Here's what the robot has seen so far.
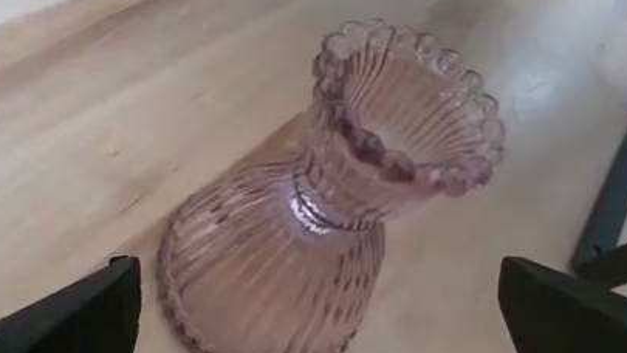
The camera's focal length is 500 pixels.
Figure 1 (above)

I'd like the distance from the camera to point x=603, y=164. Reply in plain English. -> Depth: 305 millimeters.
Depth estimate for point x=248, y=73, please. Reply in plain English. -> It's roughly 220 millimeters from the lens.
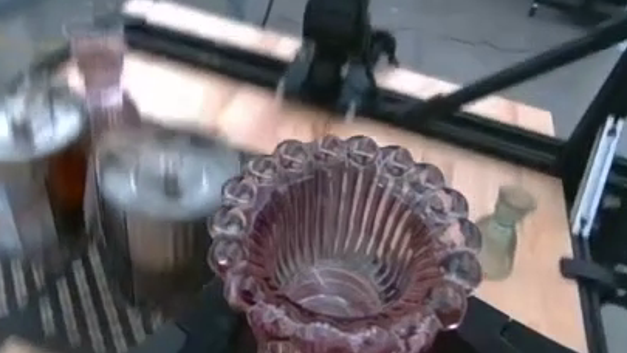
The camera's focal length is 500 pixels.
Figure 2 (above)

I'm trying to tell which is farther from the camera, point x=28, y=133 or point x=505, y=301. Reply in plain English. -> I'd go with point x=505, y=301.
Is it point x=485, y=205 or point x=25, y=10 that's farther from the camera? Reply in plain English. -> Point x=25, y=10.
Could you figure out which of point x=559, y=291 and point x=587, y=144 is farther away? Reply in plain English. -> Point x=587, y=144 sits farther back.
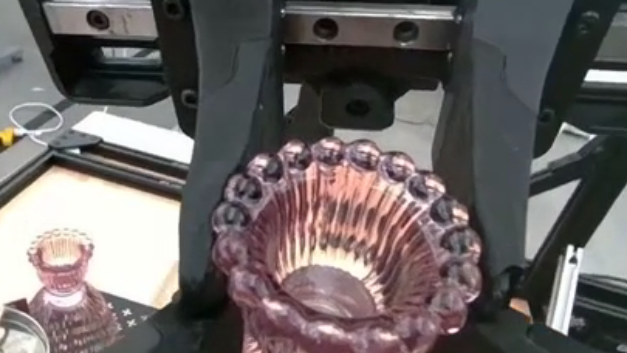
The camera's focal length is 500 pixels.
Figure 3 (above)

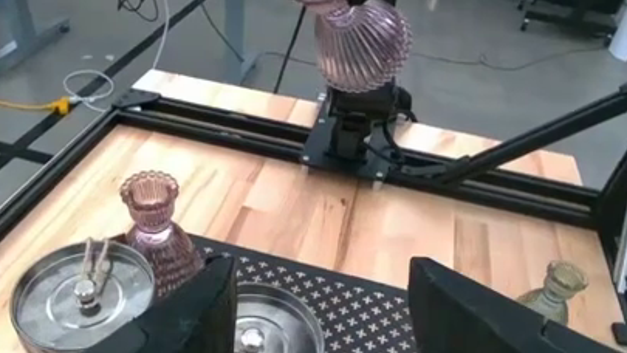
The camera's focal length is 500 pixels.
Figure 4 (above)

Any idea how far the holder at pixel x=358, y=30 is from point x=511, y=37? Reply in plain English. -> Approximately 4082 millimeters.
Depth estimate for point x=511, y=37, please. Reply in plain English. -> Around 3979 millimeters.
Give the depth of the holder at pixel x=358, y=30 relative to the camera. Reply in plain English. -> It's 302 millimeters away.
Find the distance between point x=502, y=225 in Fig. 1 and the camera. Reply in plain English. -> Maybe 240 millimeters.
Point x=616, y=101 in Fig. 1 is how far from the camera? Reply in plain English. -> Around 355 millimeters.
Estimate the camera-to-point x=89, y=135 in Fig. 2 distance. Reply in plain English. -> Somewhere near 281 millimeters.
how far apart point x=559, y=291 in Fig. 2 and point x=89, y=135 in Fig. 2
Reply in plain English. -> Best guess: 512 millimeters.
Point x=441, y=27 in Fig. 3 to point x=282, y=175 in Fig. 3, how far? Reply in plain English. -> Just about 58 millimeters.
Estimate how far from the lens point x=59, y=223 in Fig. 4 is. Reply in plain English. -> Approximately 611 millimeters.
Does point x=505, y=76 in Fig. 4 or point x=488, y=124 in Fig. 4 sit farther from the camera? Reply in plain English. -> Point x=505, y=76 in Fig. 4 is the farther one.
